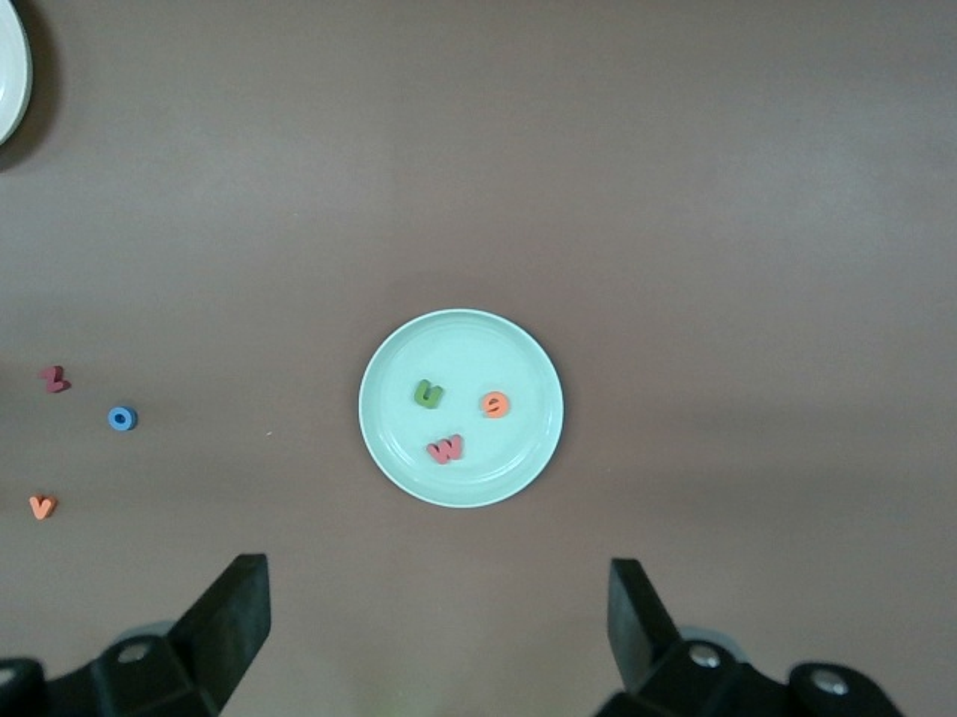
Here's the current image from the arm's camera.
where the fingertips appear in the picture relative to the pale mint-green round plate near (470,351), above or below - Below.
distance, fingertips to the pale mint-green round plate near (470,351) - 410 millimetres.
